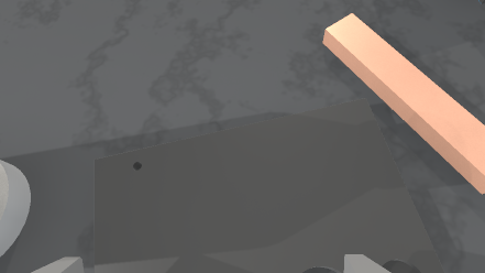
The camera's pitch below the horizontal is 64 deg.
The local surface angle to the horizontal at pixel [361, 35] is 0 deg.
